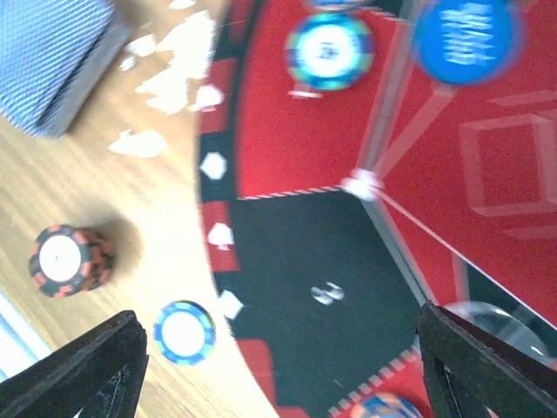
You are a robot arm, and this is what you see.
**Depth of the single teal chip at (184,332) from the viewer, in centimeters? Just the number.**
21.2

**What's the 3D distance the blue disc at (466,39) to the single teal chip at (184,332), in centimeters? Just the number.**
22.8

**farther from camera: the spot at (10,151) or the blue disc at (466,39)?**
spot at (10,151)

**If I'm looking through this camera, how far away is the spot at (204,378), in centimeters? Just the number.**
21.3

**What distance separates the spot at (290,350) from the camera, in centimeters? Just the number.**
19.9

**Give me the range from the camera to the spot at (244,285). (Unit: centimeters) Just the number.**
20.4

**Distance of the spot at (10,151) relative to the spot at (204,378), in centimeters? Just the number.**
20.8

